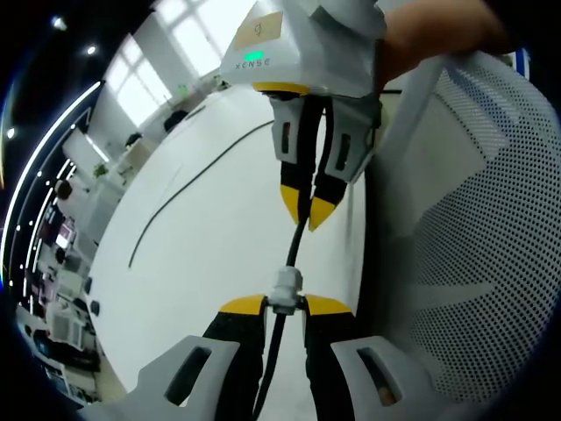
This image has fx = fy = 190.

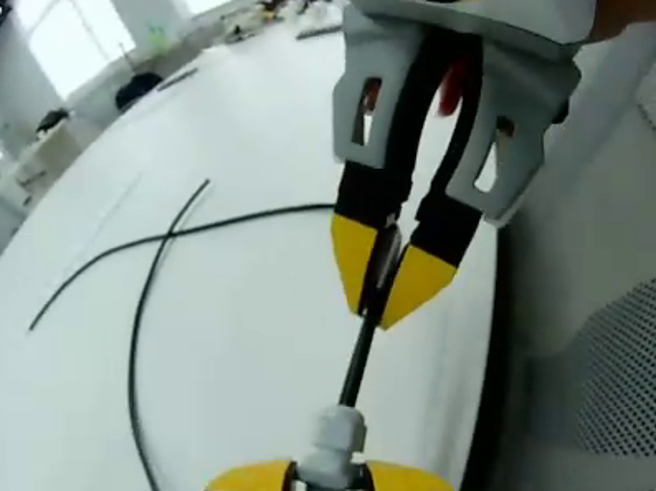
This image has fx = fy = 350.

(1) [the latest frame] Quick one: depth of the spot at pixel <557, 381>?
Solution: 0.166 m.
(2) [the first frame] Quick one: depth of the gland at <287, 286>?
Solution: 0.109 m.
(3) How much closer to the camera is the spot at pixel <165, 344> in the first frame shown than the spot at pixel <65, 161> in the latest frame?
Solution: 2.553 m.
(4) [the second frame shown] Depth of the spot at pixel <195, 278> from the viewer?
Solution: 0.336 m.
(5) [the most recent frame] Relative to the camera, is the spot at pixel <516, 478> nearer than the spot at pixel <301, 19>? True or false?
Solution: True.
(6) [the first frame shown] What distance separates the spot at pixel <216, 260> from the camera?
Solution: 0.289 m.
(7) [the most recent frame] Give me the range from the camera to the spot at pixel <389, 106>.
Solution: 0.119 m.
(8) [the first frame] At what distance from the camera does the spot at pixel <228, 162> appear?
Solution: 0.448 m.
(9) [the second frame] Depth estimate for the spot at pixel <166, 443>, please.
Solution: 0.221 m.
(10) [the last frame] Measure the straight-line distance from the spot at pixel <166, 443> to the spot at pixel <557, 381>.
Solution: 0.284 m.
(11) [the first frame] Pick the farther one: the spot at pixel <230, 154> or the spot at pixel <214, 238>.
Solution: The spot at pixel <230, 154>.
